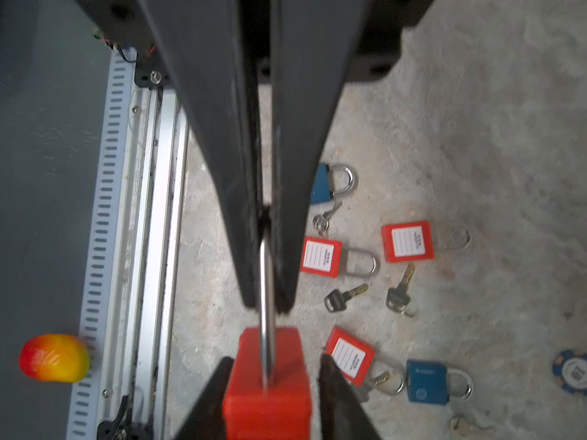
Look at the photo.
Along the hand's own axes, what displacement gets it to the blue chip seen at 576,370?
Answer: 30.7 centimeters right; 15.8 centimeters down; 11.1 centimeters forward
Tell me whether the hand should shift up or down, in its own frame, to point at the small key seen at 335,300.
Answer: down
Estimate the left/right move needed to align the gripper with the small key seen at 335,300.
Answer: 7.9 centimeters right
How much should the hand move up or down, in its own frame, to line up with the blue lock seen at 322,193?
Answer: 3.1 centimeters down
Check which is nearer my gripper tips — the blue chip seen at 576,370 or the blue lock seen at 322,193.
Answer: the blue lock
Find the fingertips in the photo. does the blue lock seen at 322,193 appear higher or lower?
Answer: higher
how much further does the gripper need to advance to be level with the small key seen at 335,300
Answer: 17.6 centimeters
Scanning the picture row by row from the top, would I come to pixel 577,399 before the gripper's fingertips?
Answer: no
